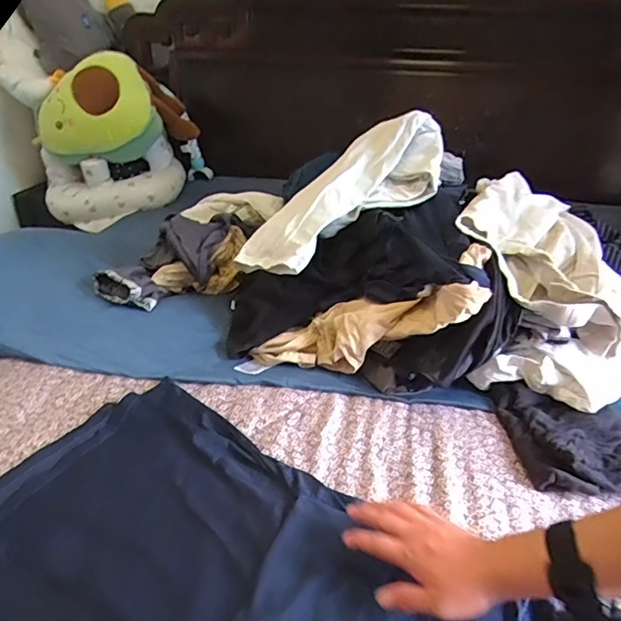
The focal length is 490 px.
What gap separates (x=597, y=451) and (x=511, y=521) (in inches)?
6.52

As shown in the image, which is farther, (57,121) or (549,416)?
(57,121)

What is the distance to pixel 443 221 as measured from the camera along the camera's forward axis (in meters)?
0.843

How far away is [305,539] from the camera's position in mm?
549

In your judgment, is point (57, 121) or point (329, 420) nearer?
point (329, 420)

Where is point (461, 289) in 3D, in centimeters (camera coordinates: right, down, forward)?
(21.0, -2.9, 67.9)

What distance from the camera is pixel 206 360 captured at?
84.4cm

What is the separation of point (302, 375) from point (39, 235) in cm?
76.1

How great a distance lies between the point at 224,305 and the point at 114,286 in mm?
215

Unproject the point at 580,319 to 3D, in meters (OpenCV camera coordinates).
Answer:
(0.382, 0.013, 0.689)

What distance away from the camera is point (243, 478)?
2.043ft

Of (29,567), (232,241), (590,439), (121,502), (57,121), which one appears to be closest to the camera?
(29,567)

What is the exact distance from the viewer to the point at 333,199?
0.863 m

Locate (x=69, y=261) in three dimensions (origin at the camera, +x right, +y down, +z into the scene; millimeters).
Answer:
(-523, -107, 1058)

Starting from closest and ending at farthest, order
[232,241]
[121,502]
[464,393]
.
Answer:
[121,502] < [464,393] < [232,241]

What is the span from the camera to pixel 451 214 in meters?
0.844

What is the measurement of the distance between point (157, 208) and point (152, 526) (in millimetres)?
1220

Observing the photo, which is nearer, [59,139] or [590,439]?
[590,439]

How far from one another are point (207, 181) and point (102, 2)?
0.697 m

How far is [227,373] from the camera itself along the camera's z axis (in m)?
0.804

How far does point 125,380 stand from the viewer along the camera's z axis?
0.794 metres

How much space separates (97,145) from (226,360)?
98.2 centimetres

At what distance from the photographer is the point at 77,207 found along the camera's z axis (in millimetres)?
1529
